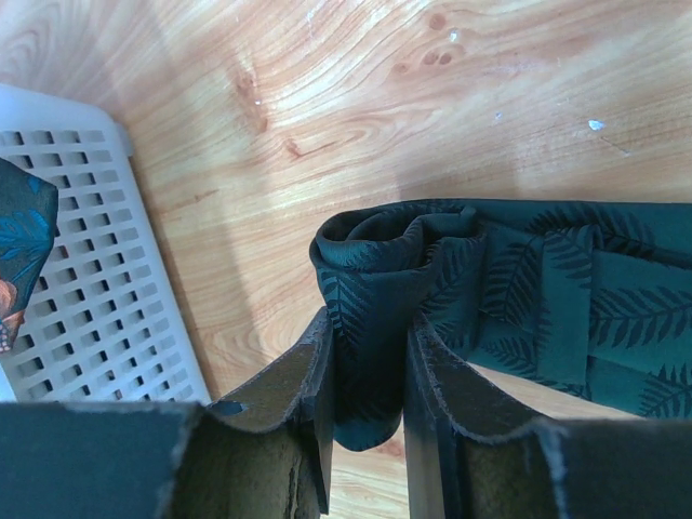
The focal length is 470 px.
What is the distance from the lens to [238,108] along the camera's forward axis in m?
0.211

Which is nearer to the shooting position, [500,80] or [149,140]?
[500,80]

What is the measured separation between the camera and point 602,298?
0.127m

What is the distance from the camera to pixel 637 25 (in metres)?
0.114

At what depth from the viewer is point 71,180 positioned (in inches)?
9.11

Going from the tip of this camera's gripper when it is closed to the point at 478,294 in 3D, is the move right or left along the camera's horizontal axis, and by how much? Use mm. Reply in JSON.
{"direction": "right", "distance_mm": 35}

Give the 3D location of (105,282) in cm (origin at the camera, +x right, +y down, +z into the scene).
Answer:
(-11.9, 1.2, 23.9)

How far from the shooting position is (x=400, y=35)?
6.07 inches

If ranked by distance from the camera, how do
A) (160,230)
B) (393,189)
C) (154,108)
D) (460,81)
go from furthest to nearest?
(160,230) > (154,108) > (393,189) > (460,81)

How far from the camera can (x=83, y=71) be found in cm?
27.8

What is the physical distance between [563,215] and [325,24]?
0.355ft

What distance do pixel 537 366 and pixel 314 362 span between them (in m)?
0.082

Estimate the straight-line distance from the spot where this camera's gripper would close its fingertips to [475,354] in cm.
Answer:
4.1

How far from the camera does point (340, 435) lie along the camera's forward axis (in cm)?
12.6

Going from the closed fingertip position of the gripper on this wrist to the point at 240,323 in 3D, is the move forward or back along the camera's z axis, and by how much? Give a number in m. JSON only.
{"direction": "forward", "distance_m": 0.111}

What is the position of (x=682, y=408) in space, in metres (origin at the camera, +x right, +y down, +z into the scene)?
(0.095, 0.042, 0.124)

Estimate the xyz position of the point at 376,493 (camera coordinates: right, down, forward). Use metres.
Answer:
(0.016, 0.118, 0.234)

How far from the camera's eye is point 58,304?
8.49 inches

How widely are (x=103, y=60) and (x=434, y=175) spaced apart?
0.208 meters

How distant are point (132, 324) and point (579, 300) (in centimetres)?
21.5

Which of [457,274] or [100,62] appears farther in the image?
[100,62]

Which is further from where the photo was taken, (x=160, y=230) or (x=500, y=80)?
(x=160, y=230)

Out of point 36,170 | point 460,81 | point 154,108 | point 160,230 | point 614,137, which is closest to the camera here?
point 614,137

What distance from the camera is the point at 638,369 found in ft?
0.415

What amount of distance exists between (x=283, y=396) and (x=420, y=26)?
4.91 inches

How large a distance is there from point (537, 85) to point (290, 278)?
13.6cm

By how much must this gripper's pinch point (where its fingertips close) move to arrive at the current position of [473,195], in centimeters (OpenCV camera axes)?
(3.4, -4.1, 0.6)
